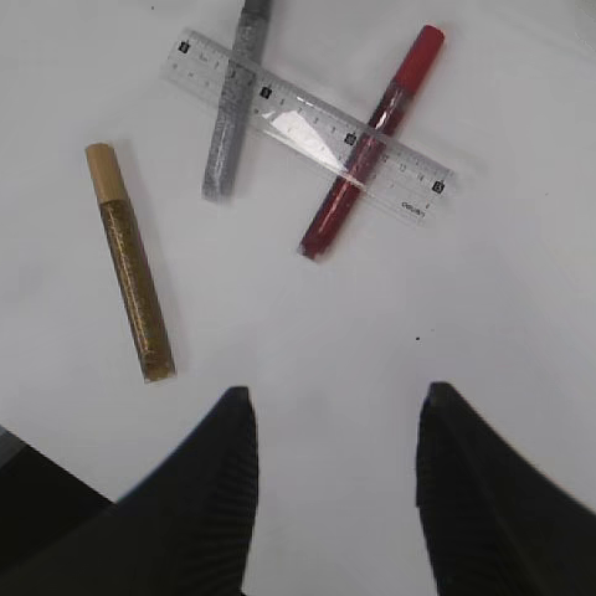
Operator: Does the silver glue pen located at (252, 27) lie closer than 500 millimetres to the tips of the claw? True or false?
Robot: true
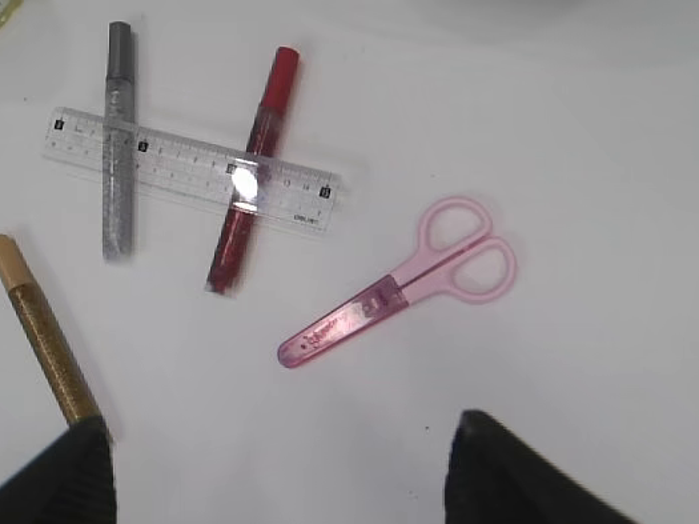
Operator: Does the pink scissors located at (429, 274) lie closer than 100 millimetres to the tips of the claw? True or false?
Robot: false
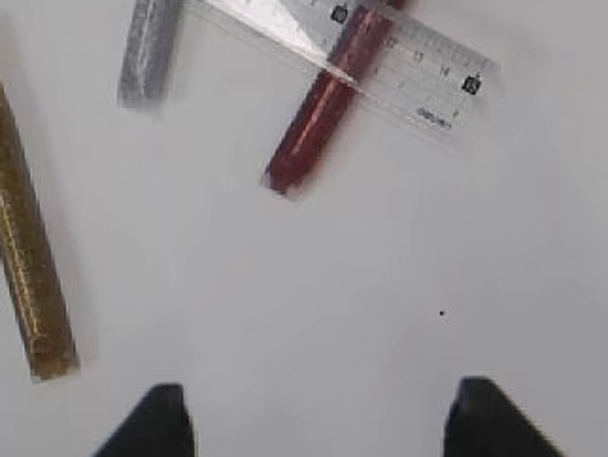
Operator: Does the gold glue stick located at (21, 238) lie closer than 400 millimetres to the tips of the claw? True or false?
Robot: true
